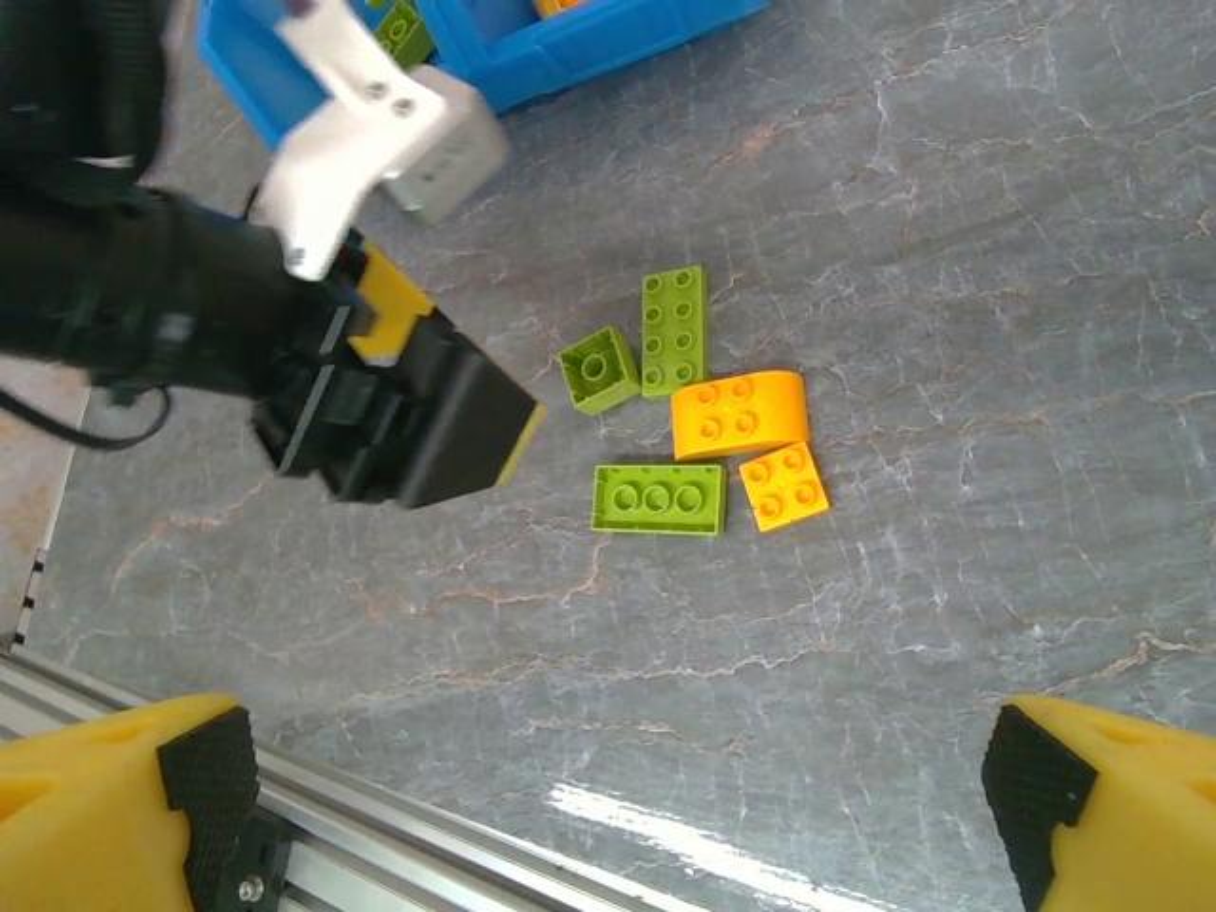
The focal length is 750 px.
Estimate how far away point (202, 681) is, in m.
0.478
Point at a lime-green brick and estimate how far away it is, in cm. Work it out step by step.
Pixel: (673, 295)
Edges: (675, 270), (675, 390)
Span in pixels = 390 - 270 = 120 px
Physical span ≈ 6.1 cm
Distance = focal length · physical span / span in pixels = 750 · 6.1 / 120 = 38.1 cm
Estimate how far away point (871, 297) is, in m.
0.333
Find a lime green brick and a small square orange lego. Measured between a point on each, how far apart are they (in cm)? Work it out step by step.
Lime green brick: at (639, 498), depth ≈ 35.4 cm
Small square orange lego: at (783, 485), depth ≈ 32.5 cm
Difference across the image ≈ 6.3 cm
Depth difference = 35.4 - 32.5 = 2.9 cm
Straight-line distance = √(difference across the image² + depth difference²) = √(6.3² + 2.9²) = 6.9 cm
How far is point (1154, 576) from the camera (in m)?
0.267
